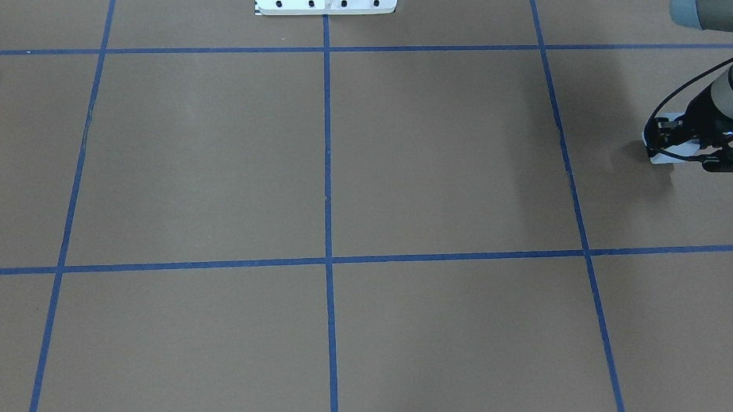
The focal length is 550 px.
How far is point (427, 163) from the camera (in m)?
0.913
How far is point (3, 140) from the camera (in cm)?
88.8
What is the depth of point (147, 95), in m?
0.937
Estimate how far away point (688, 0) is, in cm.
77.4
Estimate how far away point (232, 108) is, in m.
0.937
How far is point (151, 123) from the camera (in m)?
0.918
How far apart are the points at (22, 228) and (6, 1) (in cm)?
46.3
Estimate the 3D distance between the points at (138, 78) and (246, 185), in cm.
28.8
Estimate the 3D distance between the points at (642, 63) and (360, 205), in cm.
60.4
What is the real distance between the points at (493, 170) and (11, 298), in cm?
75.8
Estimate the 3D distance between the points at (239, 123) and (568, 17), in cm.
66.0
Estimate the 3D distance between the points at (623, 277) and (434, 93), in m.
0.431
